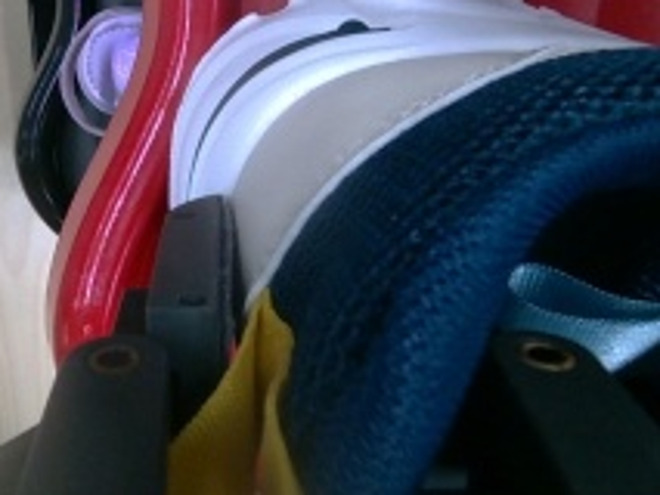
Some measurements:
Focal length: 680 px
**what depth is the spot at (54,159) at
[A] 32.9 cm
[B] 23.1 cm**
[A]

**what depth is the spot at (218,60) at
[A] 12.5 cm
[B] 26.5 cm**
[A]

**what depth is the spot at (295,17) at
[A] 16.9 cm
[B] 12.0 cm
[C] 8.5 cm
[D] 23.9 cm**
[B]

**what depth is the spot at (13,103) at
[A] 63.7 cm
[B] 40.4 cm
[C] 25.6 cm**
[B]

